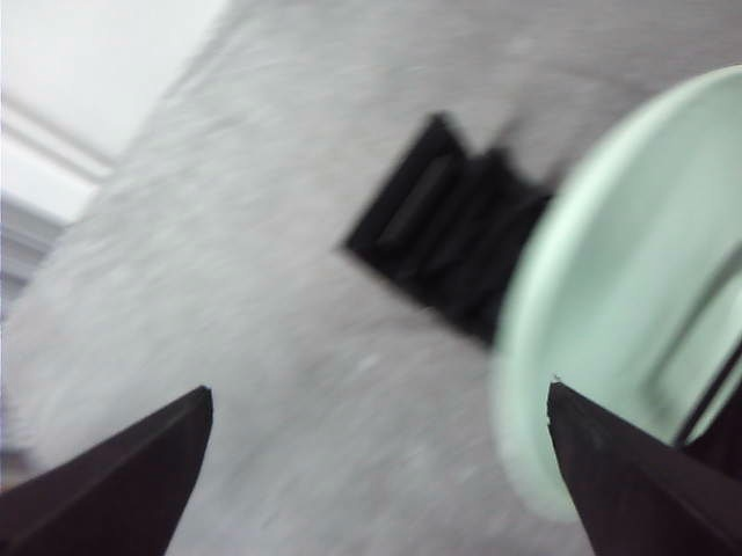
Rotating the image by a half turn, which half holds the green plate near <626, 301>, left or right? -> Left
Which side of the image, left or right, is nearer to the green plate near <626, 301>? -> Right
